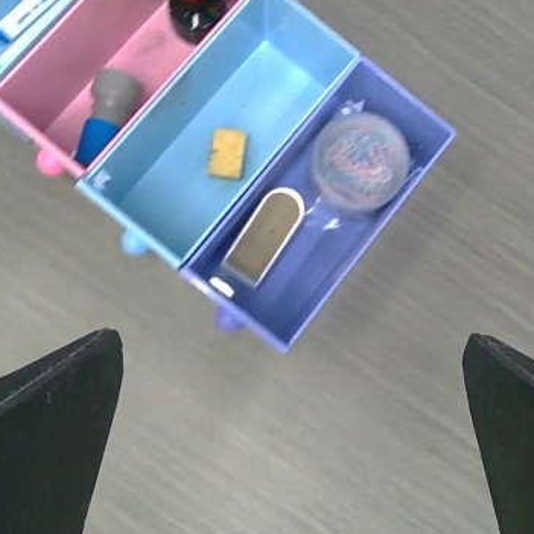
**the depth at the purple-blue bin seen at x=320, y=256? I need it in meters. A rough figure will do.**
0.41

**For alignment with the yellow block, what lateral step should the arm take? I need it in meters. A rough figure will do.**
left 0.05

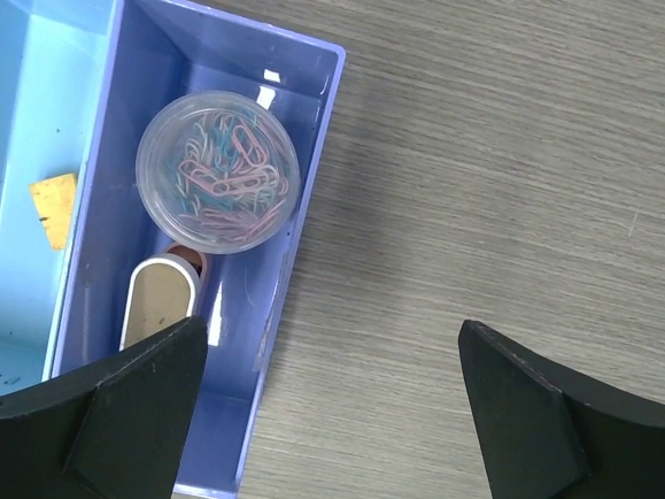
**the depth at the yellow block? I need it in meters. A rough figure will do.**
0.20

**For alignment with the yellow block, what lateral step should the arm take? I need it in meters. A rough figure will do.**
left 0.13

